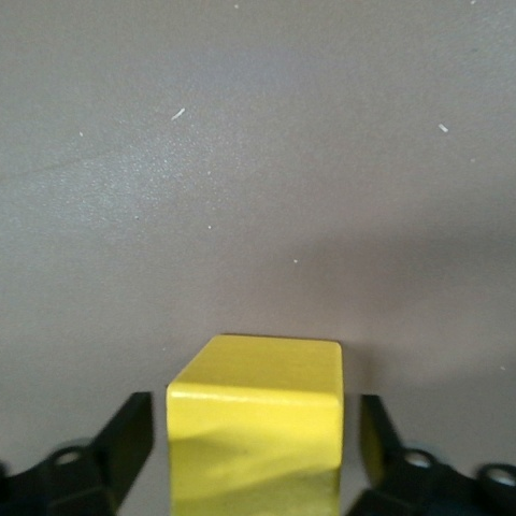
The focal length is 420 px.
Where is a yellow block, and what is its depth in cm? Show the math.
Position in the image: (255, 405)
Edges: (168, 425), (342, 425)
Span in the image = 342 − 168 = 174 px
Actual span ≈ 4.7 cm
Distance from the camera = focal length × actual span ÷ span in the image = 420 × 4.7 ÷ 174 = 11.3 cm
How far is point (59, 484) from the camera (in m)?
0.100
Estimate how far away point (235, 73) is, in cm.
14.9
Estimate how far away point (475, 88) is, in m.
0.140
